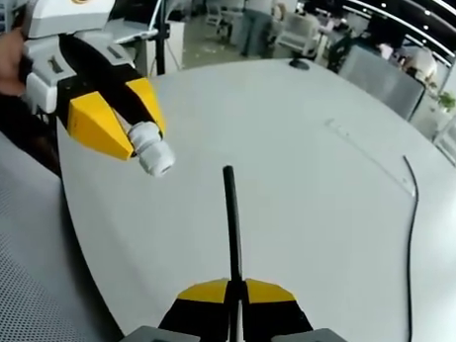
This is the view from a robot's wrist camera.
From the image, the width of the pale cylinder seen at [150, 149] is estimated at 18 mm.
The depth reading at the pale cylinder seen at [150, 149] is 112 mm.
